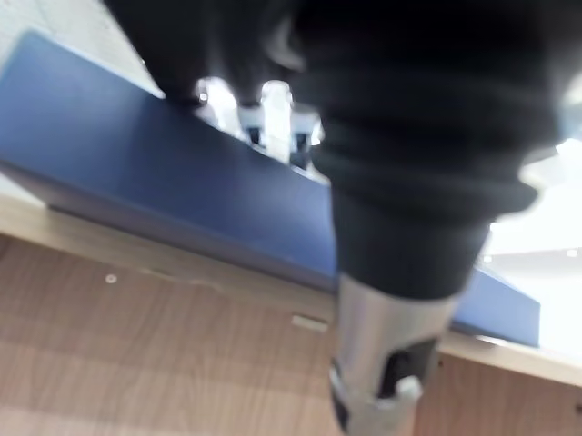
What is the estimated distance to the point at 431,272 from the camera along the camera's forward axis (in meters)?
0.061

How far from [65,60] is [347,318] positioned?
0.109 meters

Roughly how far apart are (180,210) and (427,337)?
79mm

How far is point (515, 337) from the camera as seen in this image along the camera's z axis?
167 mm

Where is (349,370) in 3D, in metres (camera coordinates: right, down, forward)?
(0.015, 0.043, 0.080)

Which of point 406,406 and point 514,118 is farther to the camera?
point 406,406

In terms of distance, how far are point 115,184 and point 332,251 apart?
0.071m

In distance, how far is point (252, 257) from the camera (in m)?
0.103

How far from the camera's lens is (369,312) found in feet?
0.228

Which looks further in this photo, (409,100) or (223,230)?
(223,230)

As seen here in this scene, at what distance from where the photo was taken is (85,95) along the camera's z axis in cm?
8.2

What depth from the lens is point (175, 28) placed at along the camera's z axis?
0.219 ft

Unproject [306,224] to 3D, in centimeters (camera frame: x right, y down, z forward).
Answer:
(0.3, 0.0, 9.8)

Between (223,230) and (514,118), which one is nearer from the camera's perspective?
(514,118)

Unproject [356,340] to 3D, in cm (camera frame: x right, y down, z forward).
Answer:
(1.6, 3.2, 7.4)

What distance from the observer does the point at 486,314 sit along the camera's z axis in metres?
0.159

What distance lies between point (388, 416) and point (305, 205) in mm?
71

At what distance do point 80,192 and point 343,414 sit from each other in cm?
10.5

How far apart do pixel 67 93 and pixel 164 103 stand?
0.087 ft

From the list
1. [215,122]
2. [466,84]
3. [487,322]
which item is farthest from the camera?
[487,322]

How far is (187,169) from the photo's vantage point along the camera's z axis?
8.6 centimetres

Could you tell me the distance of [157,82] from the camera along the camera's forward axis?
0.272 feet

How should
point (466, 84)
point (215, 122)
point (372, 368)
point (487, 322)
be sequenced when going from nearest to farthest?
point (466, 84)
point (372, 368)
point (215, 122)
point (487, 322)
